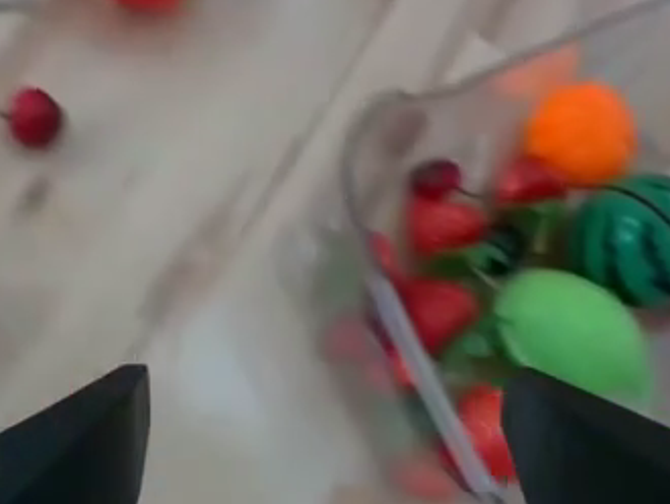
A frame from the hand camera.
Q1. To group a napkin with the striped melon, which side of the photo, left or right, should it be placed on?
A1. Right

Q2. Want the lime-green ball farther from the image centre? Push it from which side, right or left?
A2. Left

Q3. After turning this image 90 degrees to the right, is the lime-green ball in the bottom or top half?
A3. Bottom

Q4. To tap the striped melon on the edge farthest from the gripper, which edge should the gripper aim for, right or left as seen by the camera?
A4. Right

